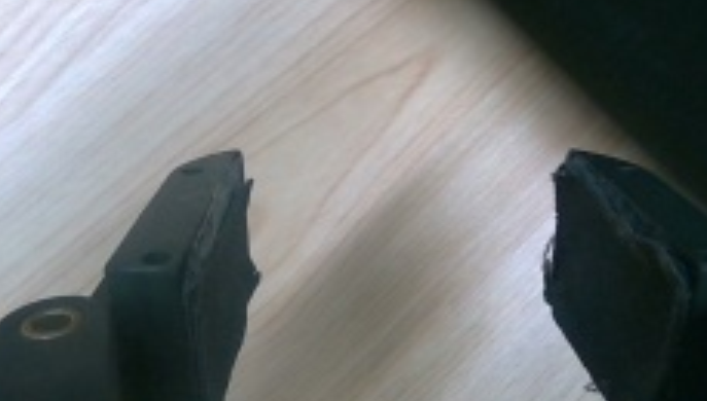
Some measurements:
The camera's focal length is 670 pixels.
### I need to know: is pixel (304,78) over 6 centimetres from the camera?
Yes.

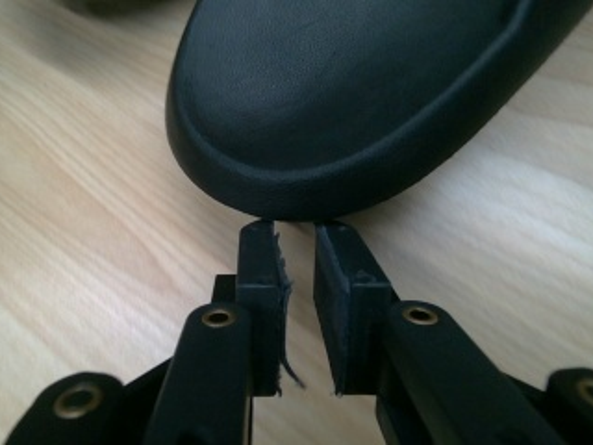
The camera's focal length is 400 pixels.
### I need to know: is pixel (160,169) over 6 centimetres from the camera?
Yes.

